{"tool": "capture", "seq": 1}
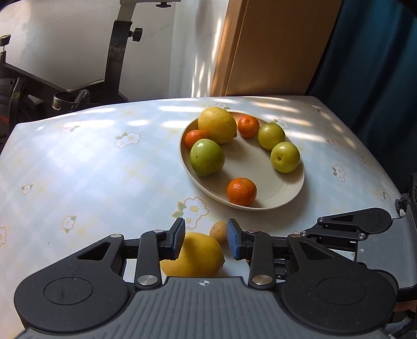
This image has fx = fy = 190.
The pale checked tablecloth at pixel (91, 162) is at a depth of 10 in.
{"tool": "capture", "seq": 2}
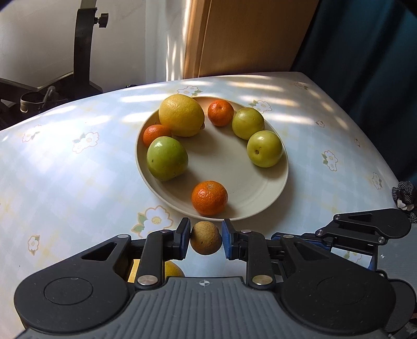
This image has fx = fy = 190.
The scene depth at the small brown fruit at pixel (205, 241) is 6 in.
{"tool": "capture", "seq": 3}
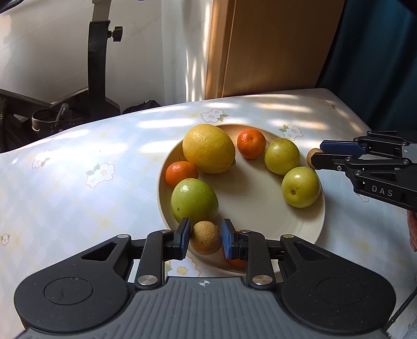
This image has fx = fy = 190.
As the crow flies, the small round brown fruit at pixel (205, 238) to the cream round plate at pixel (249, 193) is 4 in.
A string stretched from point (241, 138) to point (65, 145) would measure 11 in.
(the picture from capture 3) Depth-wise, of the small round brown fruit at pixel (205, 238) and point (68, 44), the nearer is the small round brown fruit at pixel (205, 238).
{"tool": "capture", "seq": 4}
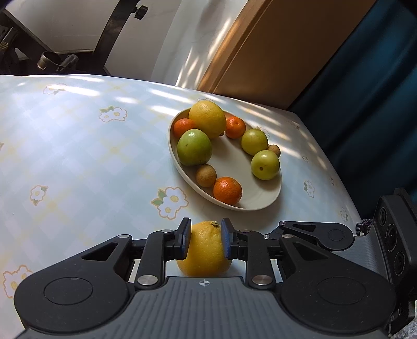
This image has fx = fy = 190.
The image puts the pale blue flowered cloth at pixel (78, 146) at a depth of 8 in.
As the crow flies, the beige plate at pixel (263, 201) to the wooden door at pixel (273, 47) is 15 in.
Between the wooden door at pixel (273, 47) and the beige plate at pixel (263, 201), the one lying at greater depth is the wooden door.
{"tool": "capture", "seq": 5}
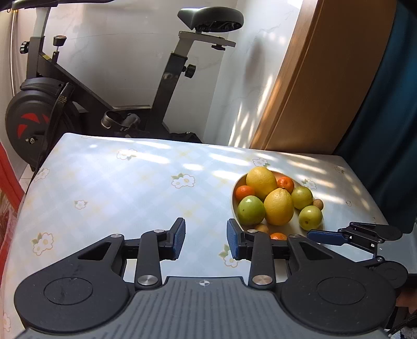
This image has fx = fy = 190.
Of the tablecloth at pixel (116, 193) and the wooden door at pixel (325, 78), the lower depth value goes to the tablecloth.
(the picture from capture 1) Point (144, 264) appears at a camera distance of 3 in.
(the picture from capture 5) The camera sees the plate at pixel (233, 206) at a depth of 12 in.
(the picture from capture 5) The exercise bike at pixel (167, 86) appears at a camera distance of 26 in.
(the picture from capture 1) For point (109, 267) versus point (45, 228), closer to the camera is point (109, 267).
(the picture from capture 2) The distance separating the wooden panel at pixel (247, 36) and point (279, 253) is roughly 17 in.
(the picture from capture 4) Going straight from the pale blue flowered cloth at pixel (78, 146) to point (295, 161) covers 17 in.
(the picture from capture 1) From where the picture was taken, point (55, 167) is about 10 in away.
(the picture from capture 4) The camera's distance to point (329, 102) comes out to 21 in.
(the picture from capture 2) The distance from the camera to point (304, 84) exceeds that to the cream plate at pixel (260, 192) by 8 in.
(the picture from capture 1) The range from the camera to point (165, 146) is 12 in.
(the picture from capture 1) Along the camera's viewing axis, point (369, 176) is 13 in out.
